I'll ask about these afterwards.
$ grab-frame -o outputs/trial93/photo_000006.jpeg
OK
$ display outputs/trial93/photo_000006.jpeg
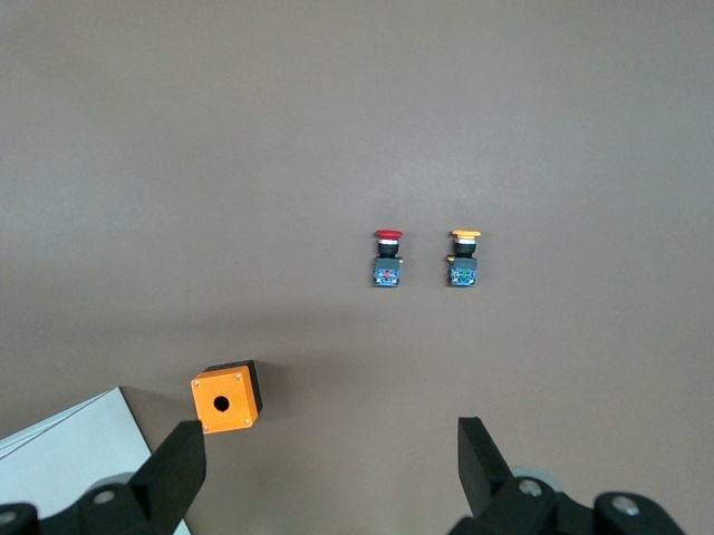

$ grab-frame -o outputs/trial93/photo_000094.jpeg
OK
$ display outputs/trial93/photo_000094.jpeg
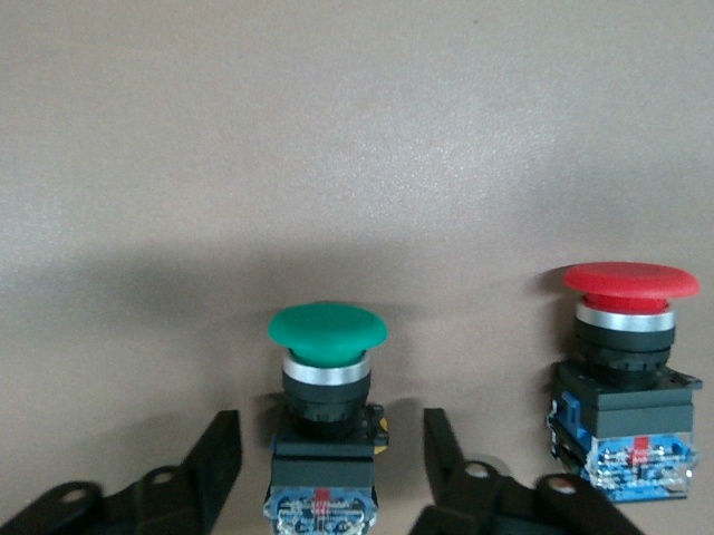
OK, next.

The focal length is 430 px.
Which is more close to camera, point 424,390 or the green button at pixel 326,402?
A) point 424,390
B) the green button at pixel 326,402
B)
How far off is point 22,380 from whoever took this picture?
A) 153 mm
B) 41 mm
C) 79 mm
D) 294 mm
A)
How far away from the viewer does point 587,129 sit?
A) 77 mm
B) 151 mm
B)
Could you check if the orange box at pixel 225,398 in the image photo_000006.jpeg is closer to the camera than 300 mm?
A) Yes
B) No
B)
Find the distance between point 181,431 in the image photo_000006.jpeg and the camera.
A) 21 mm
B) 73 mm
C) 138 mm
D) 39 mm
C)
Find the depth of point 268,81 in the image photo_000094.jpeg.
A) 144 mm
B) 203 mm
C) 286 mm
A)
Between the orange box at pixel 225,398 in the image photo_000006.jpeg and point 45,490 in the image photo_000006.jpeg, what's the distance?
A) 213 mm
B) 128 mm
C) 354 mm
A)
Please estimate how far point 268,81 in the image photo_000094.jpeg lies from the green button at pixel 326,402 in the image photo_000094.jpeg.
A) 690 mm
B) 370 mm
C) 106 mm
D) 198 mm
C)
